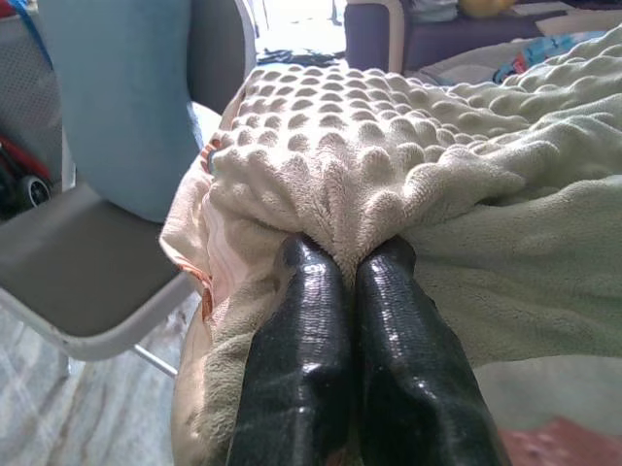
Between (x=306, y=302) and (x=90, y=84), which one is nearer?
(x=306, y=302)

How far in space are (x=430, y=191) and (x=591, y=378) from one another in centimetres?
5.9

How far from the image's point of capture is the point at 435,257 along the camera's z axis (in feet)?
0.341

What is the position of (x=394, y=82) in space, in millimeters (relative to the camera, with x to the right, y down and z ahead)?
(40, -74, 195)

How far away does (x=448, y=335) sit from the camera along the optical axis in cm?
6.5

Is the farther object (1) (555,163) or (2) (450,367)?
(1) (555,163)

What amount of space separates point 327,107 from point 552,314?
114 mm

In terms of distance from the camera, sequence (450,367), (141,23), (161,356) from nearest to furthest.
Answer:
(450,367) → (141,23) → (161,356)

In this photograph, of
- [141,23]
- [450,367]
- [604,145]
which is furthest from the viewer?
[141,23]

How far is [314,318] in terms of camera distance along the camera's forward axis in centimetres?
6.5

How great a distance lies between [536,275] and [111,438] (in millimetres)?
972

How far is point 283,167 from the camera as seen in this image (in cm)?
11.0

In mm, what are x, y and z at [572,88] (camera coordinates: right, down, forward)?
(111, -61, 166)

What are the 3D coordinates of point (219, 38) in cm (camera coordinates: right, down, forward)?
(-12.7, -26.6, 53.9)

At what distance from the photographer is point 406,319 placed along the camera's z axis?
65 mm

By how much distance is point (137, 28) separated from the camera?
1.678 ft

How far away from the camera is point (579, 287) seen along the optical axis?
0.099m

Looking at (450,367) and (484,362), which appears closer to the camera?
(450,367)

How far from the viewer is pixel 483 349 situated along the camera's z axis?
9.8cm

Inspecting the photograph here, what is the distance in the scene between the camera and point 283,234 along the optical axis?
112 mm

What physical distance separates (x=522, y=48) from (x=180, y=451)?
67.55 inches

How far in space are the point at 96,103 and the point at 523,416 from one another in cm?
66.4

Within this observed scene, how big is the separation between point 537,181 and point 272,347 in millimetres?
93
